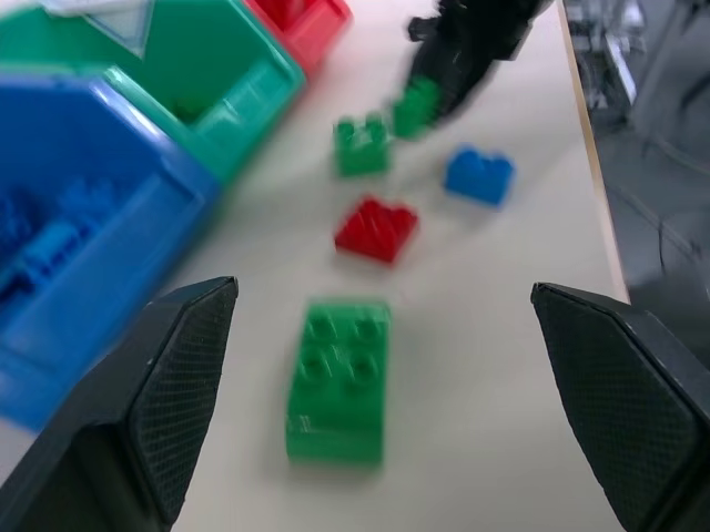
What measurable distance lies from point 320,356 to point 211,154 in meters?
0.12

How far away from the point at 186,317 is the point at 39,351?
11.4cm

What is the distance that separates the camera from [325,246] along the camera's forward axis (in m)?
0.23

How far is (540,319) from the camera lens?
10.0 cm

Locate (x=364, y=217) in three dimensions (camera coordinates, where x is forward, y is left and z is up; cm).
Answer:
(21.2, -0.5, 2.4)

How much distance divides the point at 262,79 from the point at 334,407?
0.19 m

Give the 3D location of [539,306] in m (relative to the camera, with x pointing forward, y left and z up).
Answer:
(0.100, -0.042, -0.009)

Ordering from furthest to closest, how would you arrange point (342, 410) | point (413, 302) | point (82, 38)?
1. point (82, 38)
2. point (413, 302)
3. point (342, 410)

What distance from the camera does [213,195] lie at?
0.20 m

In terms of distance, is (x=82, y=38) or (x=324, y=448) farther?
(x=82, y=38)

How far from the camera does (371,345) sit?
0.526ft

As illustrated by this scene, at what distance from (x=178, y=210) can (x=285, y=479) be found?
120mm

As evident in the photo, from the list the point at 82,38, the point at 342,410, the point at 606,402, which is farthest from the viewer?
the point at 82,38

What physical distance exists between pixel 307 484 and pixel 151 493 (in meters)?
0.10

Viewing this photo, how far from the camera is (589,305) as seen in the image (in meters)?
0.08

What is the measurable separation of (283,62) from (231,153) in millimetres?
80

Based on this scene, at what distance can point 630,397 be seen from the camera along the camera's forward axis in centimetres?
6.8

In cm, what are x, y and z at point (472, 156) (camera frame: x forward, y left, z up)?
(22.3, -6.0, 5.7)

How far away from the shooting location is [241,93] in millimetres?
235

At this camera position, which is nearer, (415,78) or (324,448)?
(324,448)

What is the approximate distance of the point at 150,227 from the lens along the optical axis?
0.18 m

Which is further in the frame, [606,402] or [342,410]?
[342,410]

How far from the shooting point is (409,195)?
0.25 m
